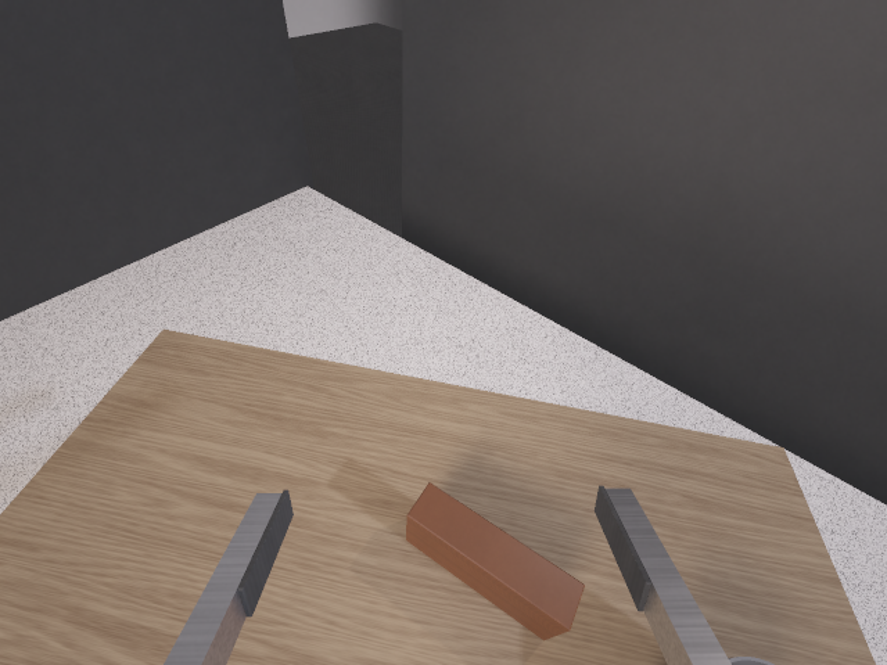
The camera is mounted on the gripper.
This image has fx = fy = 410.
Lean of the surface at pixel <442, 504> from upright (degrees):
90
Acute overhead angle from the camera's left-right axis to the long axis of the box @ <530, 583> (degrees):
32
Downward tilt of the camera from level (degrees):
48
